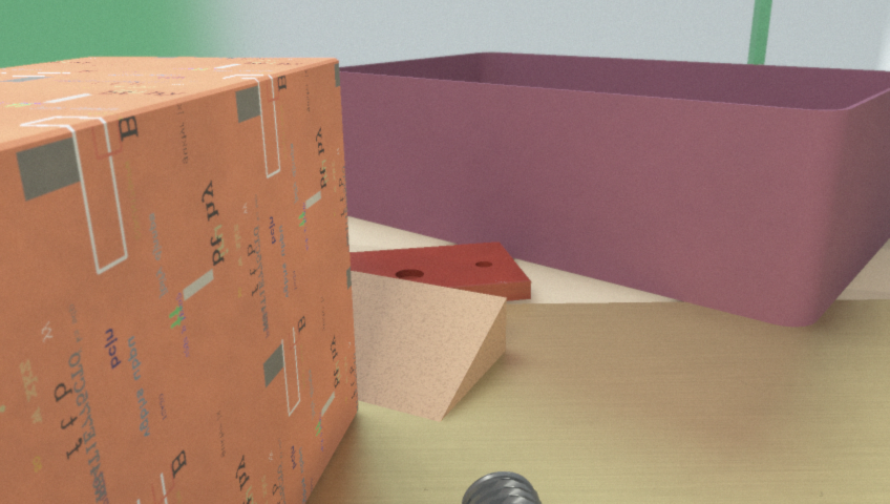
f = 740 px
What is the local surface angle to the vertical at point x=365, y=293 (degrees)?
Approx. 69 deg.
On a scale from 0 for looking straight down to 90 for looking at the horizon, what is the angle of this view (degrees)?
Approx. 71 deg.
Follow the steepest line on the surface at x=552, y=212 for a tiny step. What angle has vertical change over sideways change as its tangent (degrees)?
Approx. 90 deg.
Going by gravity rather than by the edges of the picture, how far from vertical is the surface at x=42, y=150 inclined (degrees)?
Approx. 0 deg.
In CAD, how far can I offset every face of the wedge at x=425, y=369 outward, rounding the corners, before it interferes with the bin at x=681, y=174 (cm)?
Approx. 9.8 cm.
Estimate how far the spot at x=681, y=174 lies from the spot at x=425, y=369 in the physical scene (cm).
Approx. 15.6 cm.
